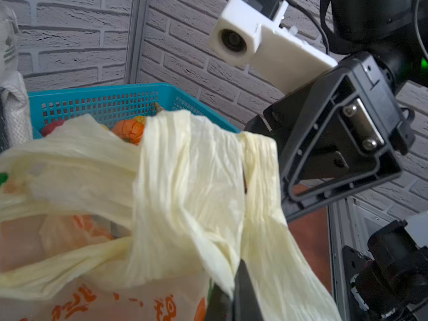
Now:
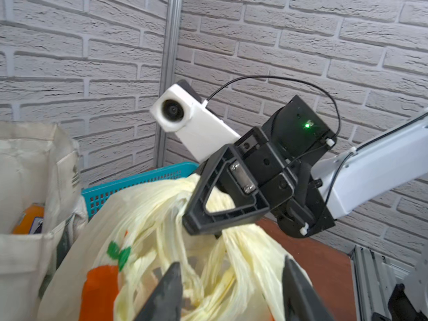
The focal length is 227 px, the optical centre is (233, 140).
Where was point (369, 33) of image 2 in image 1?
out of view
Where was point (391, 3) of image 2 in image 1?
out of view
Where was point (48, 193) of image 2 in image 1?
out of view
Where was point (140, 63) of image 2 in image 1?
out of view
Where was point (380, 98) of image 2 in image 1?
hidden
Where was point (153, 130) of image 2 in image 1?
[124, 41]
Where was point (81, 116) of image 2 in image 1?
out of view
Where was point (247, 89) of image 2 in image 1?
hidden
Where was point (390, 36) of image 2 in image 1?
out of view
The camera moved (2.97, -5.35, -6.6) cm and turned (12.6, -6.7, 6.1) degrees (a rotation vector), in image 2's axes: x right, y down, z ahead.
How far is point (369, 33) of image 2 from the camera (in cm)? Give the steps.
In image 1: out of view, so can't triangulate
Depth ~ 56.2 cm
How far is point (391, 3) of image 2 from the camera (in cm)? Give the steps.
In image 1: out of view, so can't triangulate
Depth ~ 53.1 cm
